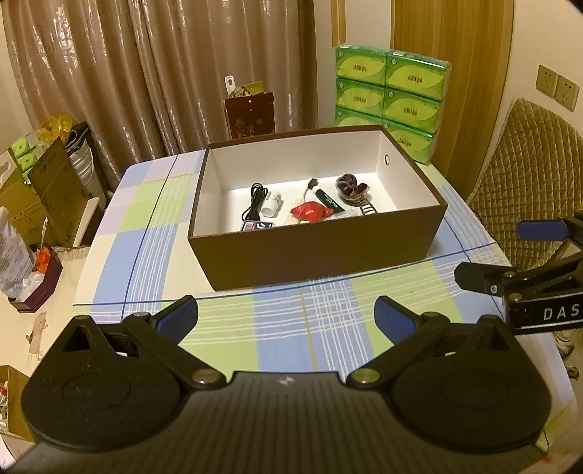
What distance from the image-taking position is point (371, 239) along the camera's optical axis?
34.3 centimetres

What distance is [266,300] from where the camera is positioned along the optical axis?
1.247 ft

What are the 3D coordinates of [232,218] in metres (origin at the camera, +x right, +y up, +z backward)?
(-0.105, 0.039, -0.496)

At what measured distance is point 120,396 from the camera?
0.048 metres

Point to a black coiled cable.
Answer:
(256, 199)

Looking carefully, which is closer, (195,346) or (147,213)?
(195,346)

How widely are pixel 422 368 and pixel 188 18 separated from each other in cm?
150.7

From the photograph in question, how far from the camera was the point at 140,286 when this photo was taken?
0.405 meters

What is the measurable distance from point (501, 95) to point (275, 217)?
909 millimetres

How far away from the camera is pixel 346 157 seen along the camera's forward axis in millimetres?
526

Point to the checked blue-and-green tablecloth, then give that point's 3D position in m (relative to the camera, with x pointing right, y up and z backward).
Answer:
(328,321), at (0.051, -0.108, -0.351)

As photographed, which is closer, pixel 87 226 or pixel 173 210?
pixel 173 210

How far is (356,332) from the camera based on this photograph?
33.6 centimetres

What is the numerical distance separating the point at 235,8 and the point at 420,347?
149.4 centimetres

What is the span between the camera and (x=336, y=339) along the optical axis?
332 mm

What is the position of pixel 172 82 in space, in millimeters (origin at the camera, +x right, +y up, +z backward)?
(-618, 835, -1184)

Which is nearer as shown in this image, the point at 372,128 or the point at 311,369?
the point at 311,369

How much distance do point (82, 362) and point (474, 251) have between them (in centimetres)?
51.4

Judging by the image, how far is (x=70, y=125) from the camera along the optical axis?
1071mm
